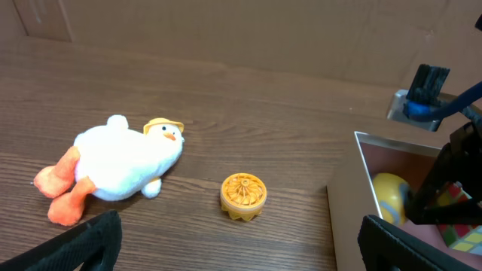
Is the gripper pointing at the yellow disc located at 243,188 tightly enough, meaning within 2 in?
no

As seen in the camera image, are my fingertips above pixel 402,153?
No.

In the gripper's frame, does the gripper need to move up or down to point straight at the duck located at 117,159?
Move down.

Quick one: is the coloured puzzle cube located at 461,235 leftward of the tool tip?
no

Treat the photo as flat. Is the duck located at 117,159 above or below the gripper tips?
The duck located at 117,159 appears above the gripper tips in the photo.

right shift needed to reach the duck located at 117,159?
no

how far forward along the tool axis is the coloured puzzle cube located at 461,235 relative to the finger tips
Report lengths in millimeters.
It's 115 mm.

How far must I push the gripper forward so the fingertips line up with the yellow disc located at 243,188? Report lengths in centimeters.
15.1 cm forward.

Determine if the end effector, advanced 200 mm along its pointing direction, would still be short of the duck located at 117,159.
no

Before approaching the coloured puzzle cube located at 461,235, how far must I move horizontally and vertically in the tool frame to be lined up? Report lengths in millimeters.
Shift 234 mm right and 137 mm down.

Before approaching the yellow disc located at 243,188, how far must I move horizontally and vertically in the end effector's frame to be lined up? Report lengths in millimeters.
It's 2 mm right and 102 mm down.

